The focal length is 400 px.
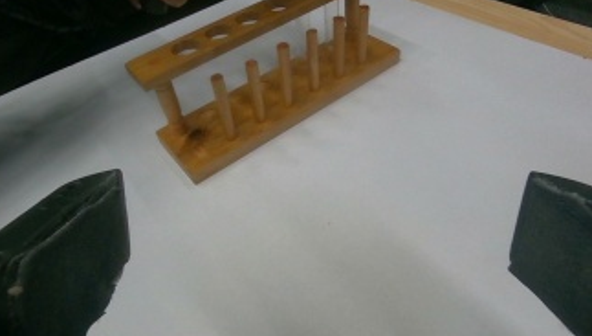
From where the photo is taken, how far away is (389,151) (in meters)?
0.32

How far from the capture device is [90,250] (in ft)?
0.24

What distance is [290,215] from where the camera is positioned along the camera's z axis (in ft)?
0.94

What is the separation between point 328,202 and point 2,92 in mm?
294

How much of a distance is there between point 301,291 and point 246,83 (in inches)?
8.21

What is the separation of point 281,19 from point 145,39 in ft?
0.82

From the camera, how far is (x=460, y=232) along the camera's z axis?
0.27m

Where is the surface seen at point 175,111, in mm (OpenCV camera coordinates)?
(-98, -46, 318)

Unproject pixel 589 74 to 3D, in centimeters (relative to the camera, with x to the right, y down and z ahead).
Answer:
(26.4, -8.4, 36.7)

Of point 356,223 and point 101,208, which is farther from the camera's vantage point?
point 356,223

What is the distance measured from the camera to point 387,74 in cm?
39.5

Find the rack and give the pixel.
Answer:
[275,81]

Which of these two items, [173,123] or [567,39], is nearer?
[173,123]

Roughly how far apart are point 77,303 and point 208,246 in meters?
0.21

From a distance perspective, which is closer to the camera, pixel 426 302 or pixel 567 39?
pixel 426 302

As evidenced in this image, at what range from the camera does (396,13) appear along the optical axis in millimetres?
476

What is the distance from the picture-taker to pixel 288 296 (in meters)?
0.25

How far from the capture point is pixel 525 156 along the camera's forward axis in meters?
0.31
